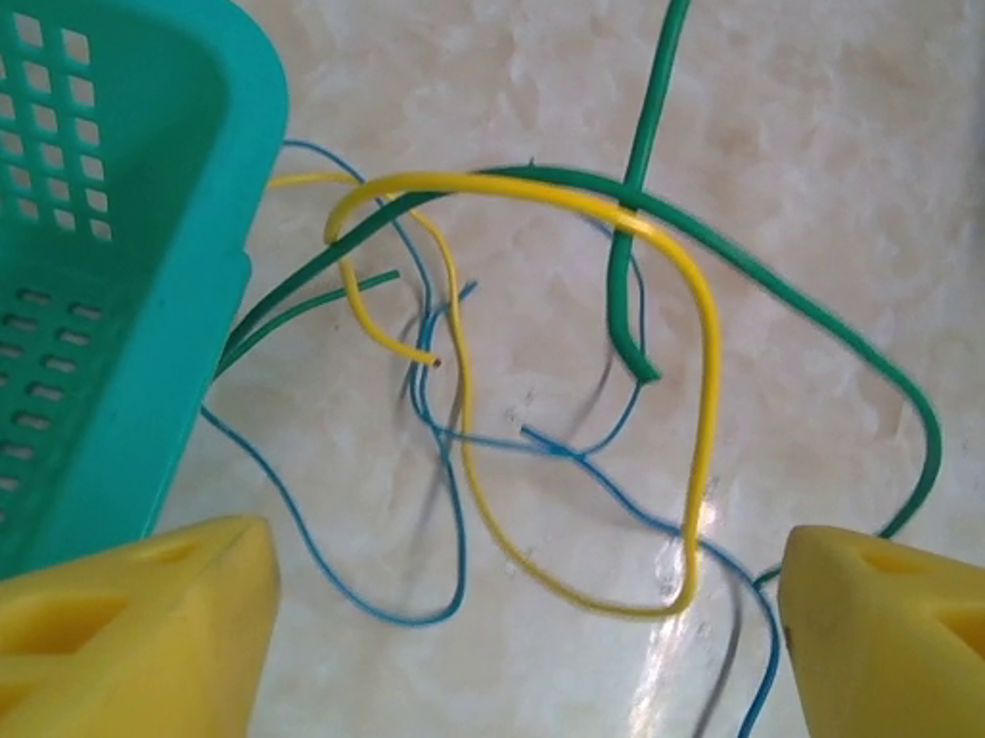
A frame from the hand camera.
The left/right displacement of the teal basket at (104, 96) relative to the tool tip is 106 mm to the left.
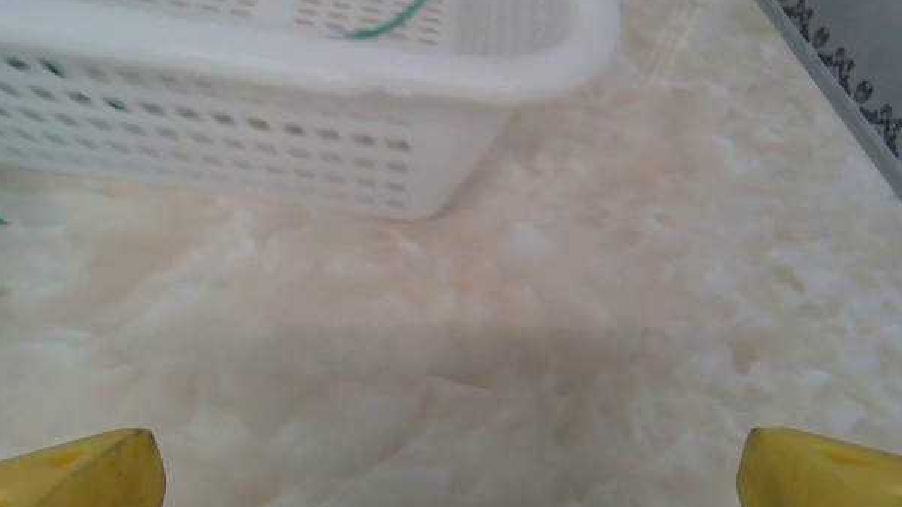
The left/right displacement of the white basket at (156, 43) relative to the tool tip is 64 mm to the left.
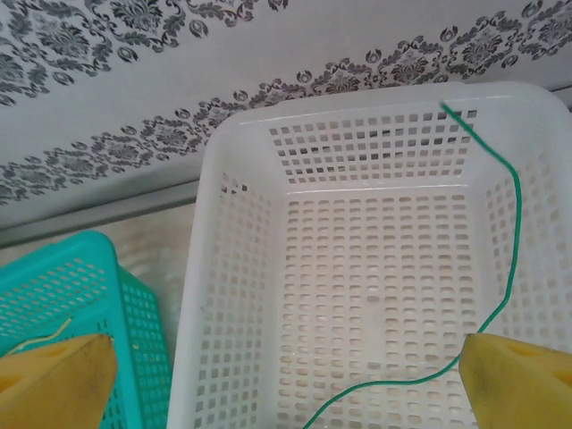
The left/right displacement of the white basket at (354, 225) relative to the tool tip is 67 mm to the right.
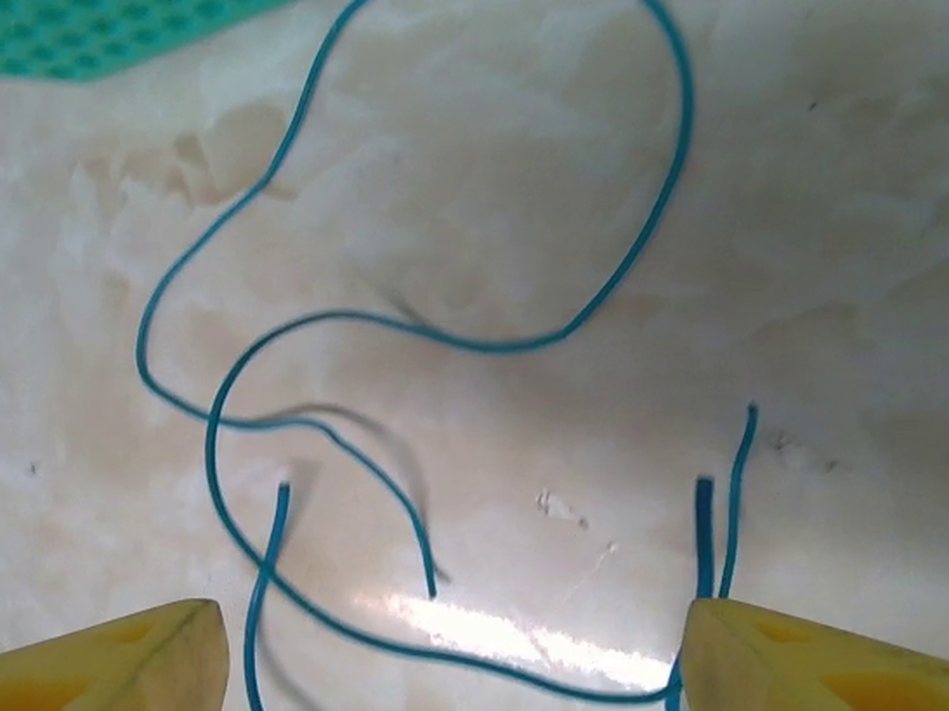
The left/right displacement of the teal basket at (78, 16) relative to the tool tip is 83 mm to the left.
